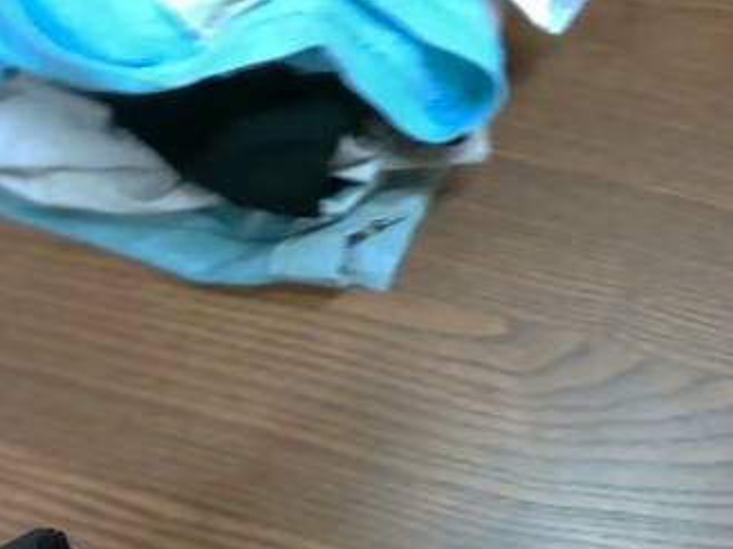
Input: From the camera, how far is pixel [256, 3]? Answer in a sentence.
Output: From the viewpoint of this photo, pixel [256, 3] is 0.240 m away.
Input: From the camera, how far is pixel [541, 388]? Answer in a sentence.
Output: From the viewpoint of this photo, pixel [541, 388] is 0.334 m away.
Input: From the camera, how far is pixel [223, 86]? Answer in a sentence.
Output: From the viewpoint of this photo, pixel [223, 86] is 0.267 m away.
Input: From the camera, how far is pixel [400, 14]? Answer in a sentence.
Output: From the viewpoint of this photo, pixel [400, 14] is 0.264 m away.
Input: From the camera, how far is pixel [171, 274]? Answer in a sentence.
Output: From the viewpoint of this photo, pixel [171, 274] is 0.365 m away.
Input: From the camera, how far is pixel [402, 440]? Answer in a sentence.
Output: From the viewpoint of this photo, pixel [402, 440] is 0.329 m away.
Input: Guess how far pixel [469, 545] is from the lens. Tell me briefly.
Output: The camera's distance to pixel [469, 545] comes out to 0.309 m.
